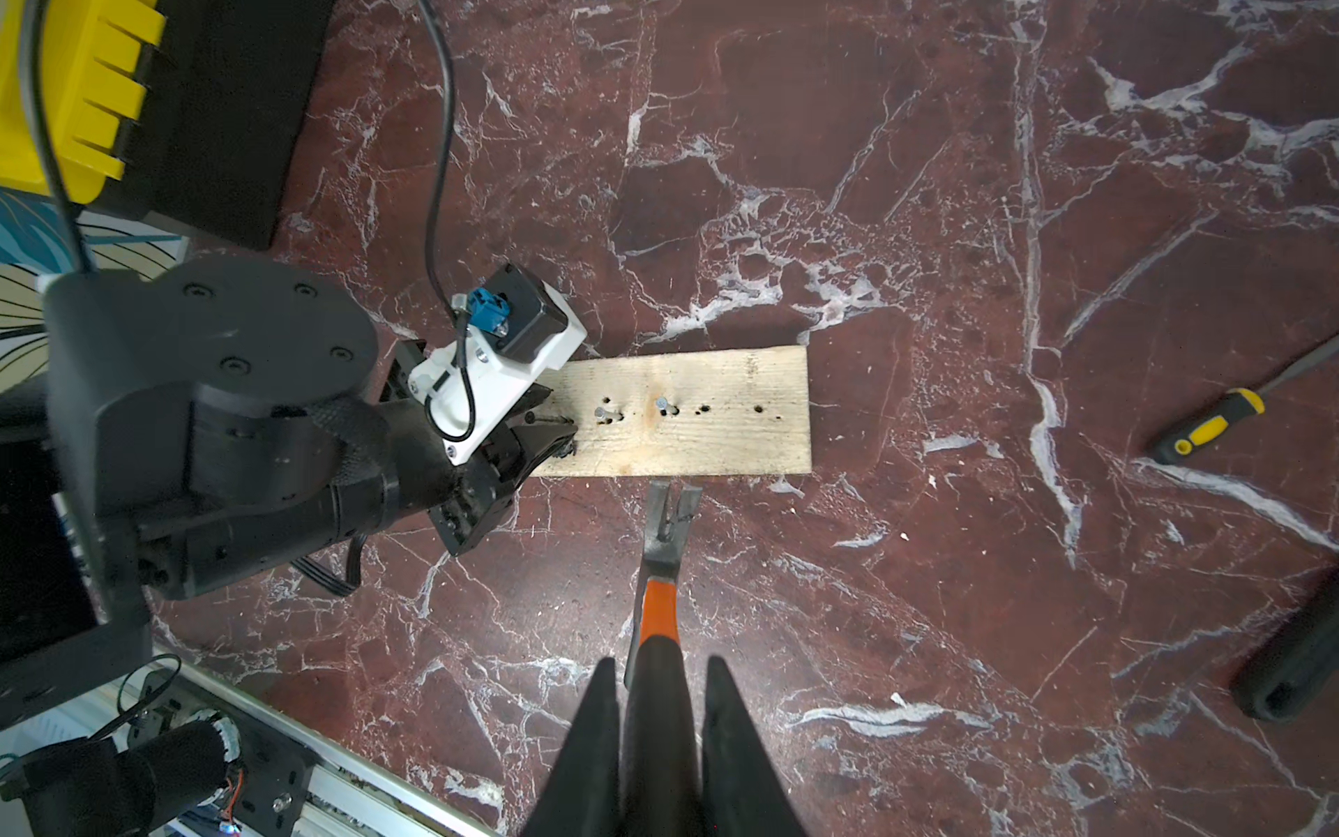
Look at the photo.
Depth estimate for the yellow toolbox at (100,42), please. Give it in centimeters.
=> 32.7 cm
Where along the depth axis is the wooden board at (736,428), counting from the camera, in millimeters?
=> 318 mm
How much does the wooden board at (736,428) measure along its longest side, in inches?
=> 7.5 in
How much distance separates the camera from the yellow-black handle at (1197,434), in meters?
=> 0.282 m
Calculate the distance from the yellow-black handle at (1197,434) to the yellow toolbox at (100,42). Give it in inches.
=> 29.9 in
